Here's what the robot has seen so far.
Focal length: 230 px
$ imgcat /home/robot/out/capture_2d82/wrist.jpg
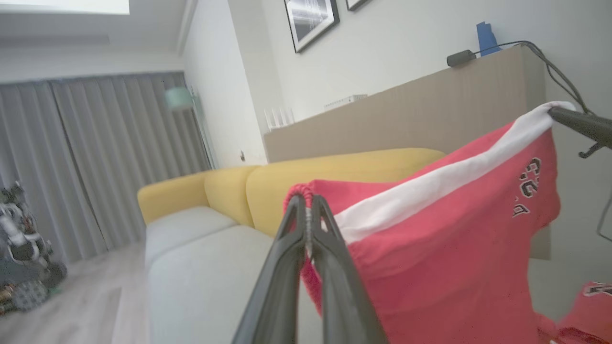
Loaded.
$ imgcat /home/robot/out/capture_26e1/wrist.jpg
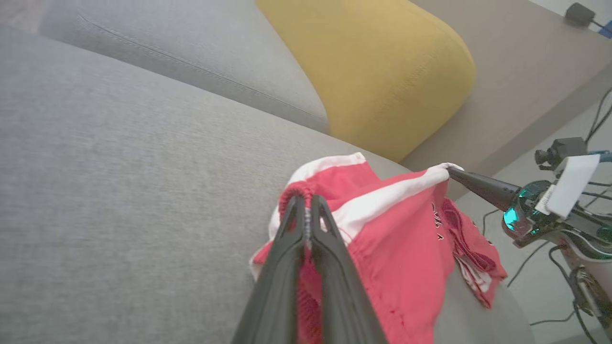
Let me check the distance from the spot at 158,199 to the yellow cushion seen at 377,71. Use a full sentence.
The segment joining the spot at 158,199 and the yellow cushion seen at 377,71 has a length of 0.61 meters.
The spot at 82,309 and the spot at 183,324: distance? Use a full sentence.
As the crow flies, the spot at 82,309 to the spot at 183,324 is 0.04 meters.
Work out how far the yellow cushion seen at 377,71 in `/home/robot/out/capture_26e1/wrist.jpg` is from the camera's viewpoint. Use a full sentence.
Looking through the camera, the yellow cushion seen at 377,71 in `/home/robot/out/capture_26e1/wrist.jpg` is about 0.60 meters away.
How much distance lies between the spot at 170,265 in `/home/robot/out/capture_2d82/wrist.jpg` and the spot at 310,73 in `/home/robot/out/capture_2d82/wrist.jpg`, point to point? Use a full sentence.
The Euclidean distance from the spot at 170,265 in `/home/robot/out/capture_2d82/wrist.jpg` to the spot at 310,73 in `/home/robot/out/capture_2d82/wrist.jpg` measures 1.40 meters.
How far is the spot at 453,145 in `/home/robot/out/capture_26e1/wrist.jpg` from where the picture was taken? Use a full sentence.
The camera is separated from the spot at 453,145 in `/home/robot/out/capture_26e1/wrist.jpg` by 0.74 meters.
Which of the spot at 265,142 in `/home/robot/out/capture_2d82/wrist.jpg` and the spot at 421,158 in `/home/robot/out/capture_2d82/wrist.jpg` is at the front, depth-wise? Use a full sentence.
Between the spot at 421,158 in `/home/robot/out/capture_2d82/wrist.jpg` and the spot at 265,142 in `/home/robot/out/capture_2d82/wrist.jpg`, the nearer to the camera turns out to be the spot at 421,158 in `/home/robot/out/capture_2d82/wrist.jpg`.
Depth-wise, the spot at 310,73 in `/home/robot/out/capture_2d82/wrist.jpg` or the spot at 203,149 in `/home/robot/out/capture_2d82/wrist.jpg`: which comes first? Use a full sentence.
Of the spot at 310,73 in `/home/robot/out/capture_2d82/wrist.jpg` and the spot at 203,149 in `/home/robot/out/capture_2d82/wrist.jpg`, the shallower in depth is the spot at 310,73 in `/home/robot/out/capture_2d82/wrist.jpg`.
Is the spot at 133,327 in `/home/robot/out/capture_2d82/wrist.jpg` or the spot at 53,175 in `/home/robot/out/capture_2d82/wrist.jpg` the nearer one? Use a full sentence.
Of the two, the spot at 133,327 in `/home/robot/out/capture_2d82/wrist.jpg` and the spot at 53,175 in `/home/robot/out/capture_2d82/wrist.jpg`, the one nearest the camera is the spot at 133,327 in `/home/robot/out/capture_2d82/wrist.jpg`.
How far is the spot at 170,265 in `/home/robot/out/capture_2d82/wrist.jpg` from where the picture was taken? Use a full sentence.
From where the picture was taken, the spot at 170,265 in `/home/robot/out/capture_2d82/wrist.jpg` is about 1.03 meters away.
